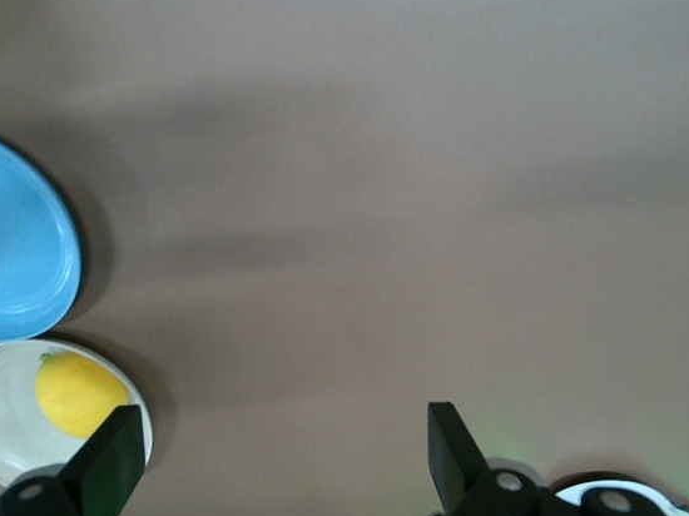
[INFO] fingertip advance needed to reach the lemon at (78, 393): 24.3 cm
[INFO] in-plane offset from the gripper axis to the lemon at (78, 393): 19.4 cm left, then 10.7 cm down
